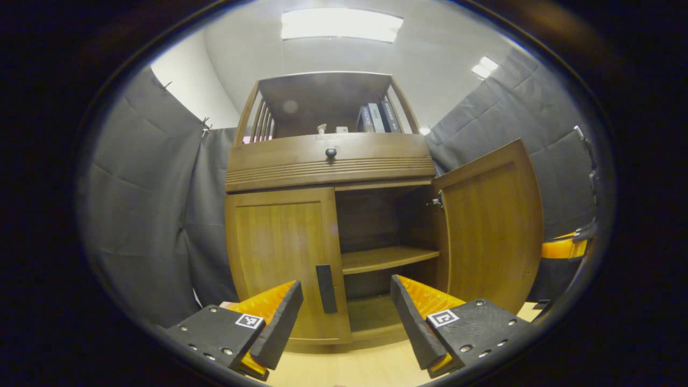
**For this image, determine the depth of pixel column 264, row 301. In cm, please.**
9.4 cm

